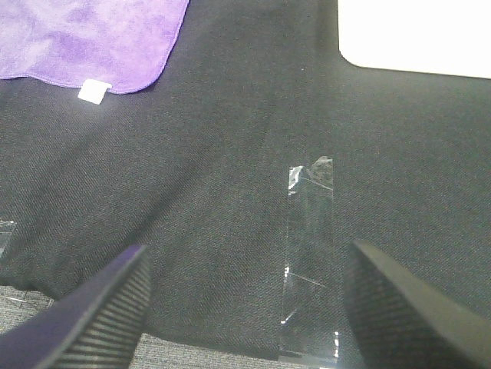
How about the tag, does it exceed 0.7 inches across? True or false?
true
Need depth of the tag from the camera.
Somewhere near 17.7 inches.
